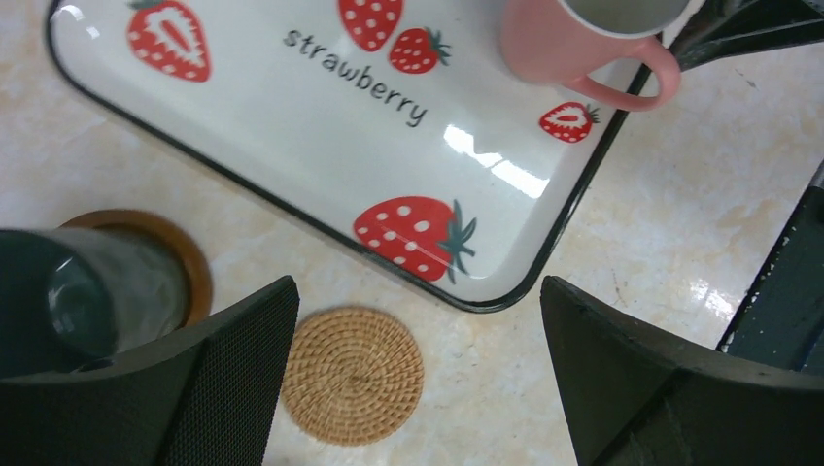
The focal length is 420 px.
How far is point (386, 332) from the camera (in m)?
0.293
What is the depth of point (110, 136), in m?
0.275
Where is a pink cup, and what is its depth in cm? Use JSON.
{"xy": [565, 36], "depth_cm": 21.9}
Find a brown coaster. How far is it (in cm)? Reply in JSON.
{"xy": [138, 222], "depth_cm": 26.8}
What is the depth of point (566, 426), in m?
0.314
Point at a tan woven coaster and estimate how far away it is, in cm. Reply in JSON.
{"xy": [353, 379], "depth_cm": 29.0}
